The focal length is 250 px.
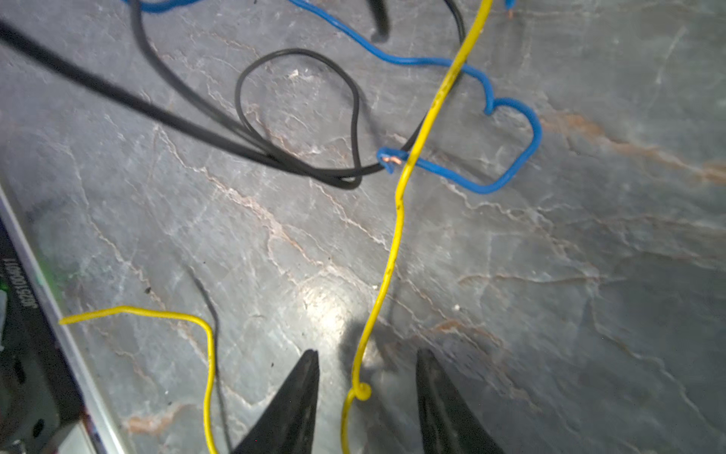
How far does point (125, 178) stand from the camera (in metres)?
0.161

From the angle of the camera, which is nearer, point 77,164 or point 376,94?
point 376,94

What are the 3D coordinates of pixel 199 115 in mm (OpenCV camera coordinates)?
(-100, -58, 151)

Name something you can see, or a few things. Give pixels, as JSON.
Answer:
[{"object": "yellow strand", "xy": [397, 220]}]

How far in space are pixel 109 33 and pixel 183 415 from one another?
24.7cm

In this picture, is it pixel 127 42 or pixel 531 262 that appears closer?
pixel 531 262

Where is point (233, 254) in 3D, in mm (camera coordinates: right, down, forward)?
(-69, 18, 132)

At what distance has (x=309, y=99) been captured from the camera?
0.132 meters

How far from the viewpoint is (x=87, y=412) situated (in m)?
0.142

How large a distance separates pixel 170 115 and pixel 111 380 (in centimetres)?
14.7

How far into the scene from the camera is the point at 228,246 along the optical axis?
0.437 ft

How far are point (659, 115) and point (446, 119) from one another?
74 mm

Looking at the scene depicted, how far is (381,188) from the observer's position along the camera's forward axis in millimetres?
116

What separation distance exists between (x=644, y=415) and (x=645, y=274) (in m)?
0.042

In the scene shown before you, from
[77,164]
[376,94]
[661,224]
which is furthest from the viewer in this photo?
[77,164]

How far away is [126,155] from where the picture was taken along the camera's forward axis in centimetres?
16.3

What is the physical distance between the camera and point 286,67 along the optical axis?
0.456ft

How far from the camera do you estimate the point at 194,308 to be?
13.4cm
